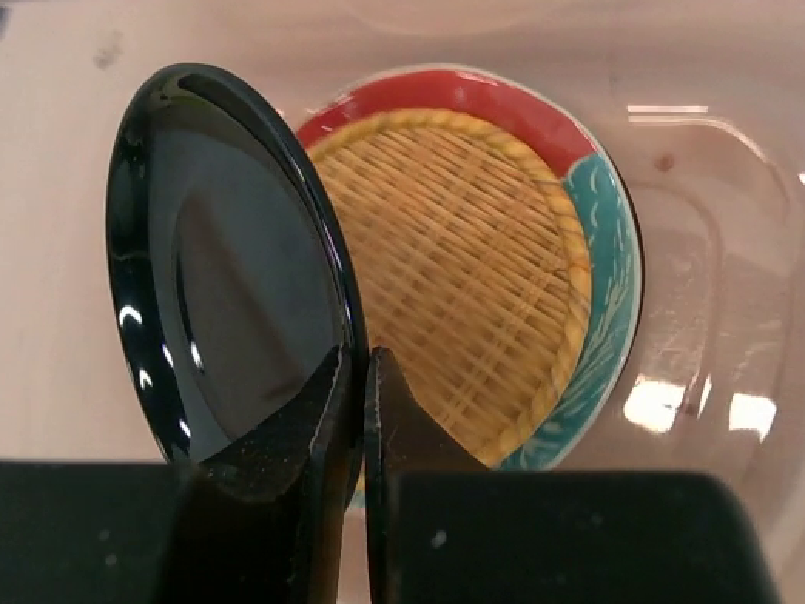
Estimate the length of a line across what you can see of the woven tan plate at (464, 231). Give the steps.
True size ≈ 15.4 cm
Edges: (419, 110), (525, 438)
Apparent size = sqrt((525 - 419)^2 + (438 - 110)^2) = 345 px
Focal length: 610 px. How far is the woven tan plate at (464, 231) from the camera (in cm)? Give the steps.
Depth = focal length * true size / apparent size = 610 * 15.4 / 345 = 27.2 cm
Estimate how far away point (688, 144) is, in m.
0.274
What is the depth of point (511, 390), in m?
0.242
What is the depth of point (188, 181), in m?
0.205
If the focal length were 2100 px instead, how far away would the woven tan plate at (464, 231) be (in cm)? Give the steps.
Depth = focal length * true size / apparent size = 2100 * 15.4 / 345 = 93.7 cm
